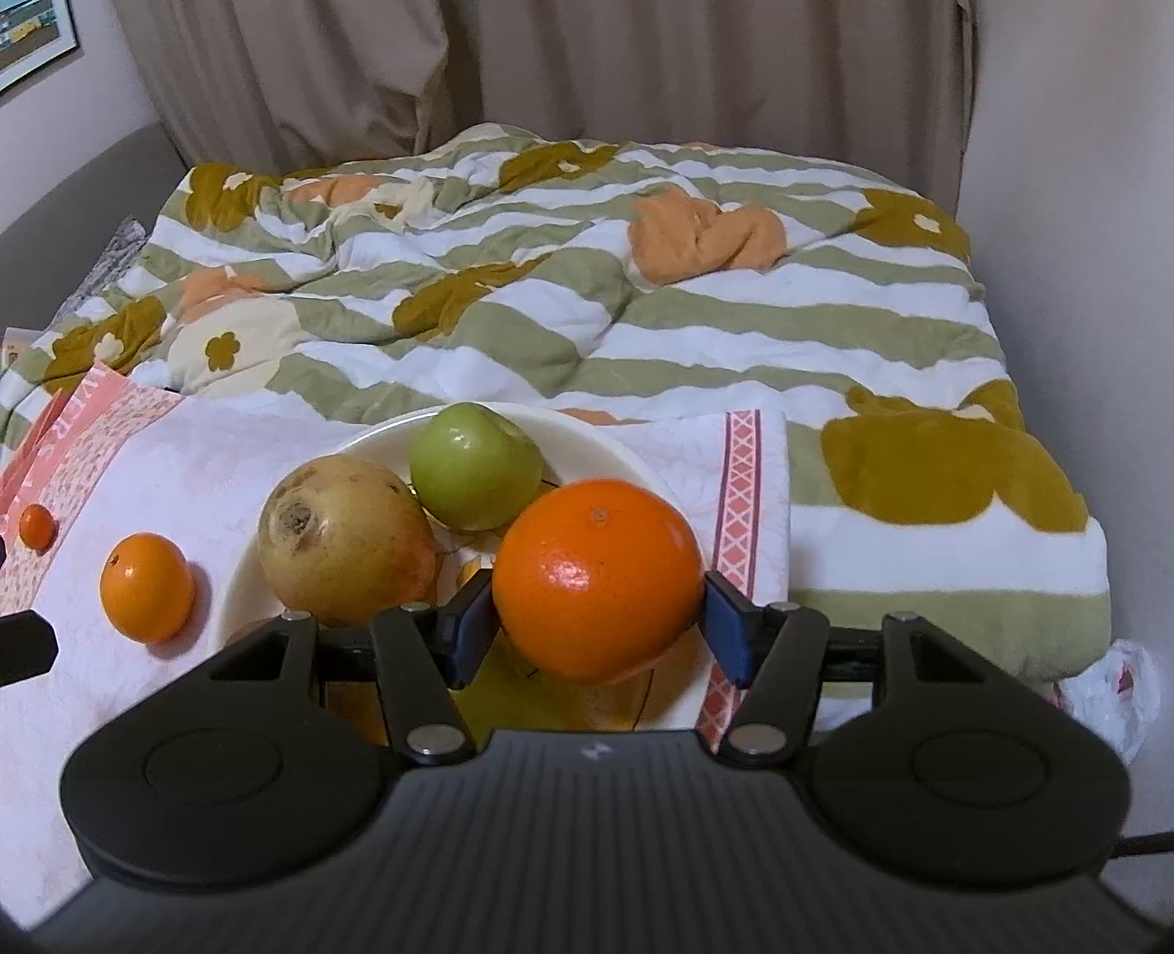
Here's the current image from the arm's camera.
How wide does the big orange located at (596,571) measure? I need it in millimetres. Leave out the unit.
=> 47
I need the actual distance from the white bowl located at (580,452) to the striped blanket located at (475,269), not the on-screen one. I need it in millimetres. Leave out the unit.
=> 581
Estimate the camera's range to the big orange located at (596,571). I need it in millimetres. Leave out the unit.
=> 116
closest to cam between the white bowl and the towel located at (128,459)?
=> white bowl
